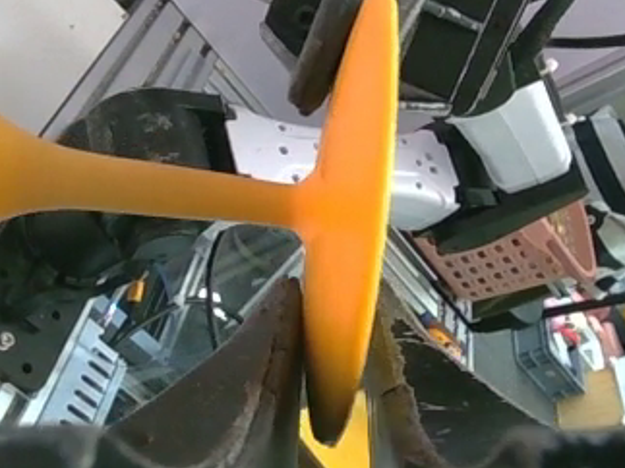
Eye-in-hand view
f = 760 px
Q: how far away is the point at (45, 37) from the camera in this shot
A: 56.4 centimetres
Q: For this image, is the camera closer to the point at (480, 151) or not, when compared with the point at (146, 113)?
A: no
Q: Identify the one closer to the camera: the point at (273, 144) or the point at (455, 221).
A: the point at (273, 144)
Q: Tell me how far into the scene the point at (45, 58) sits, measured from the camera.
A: 55.4 centimetres
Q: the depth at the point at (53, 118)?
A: 54.0 centimetres
